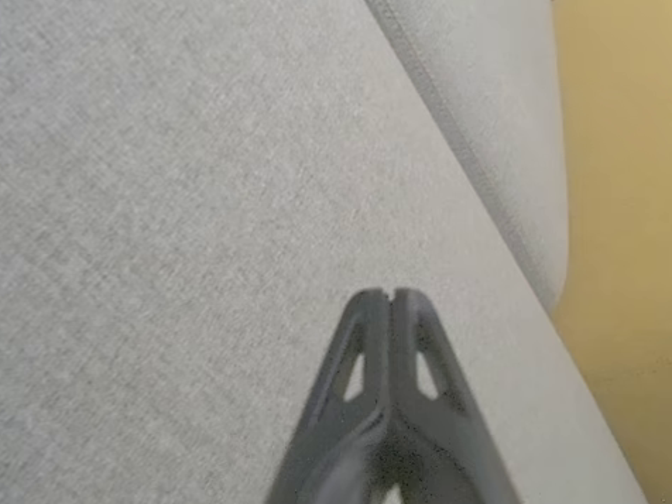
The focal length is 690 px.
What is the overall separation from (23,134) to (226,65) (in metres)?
0.095

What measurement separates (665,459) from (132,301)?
0.804m

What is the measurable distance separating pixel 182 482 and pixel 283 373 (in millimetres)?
52

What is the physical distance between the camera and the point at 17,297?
162 millimetres

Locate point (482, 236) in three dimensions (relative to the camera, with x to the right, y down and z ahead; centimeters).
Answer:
(9.6, -1.0, 44.5)

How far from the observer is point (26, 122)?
17.6 centimetres

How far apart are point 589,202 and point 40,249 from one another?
90.7 centimetres

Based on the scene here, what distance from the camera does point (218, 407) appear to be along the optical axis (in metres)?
0.201

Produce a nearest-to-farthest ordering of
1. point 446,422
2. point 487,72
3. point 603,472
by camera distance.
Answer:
point 446,422 < point 603,472 < point 487,72

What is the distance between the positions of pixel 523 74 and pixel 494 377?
51.4 centimetres

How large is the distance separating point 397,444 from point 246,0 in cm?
24.2

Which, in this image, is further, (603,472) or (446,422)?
(603,472)

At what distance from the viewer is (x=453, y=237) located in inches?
15.44

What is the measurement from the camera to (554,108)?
96.0 cm

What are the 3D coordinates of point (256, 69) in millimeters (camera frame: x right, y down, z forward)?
(-30, -70, 267)

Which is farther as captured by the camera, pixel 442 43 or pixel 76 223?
pixel 442 43

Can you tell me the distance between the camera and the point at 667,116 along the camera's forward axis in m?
1.018

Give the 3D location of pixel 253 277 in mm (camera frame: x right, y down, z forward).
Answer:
(-26, 8, 228)

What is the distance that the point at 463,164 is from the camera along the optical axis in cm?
65.9

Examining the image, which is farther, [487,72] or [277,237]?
[487,72]

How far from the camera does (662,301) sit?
2.540 feet

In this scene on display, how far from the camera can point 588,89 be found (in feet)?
3.901

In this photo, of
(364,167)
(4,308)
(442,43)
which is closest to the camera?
(4,308)
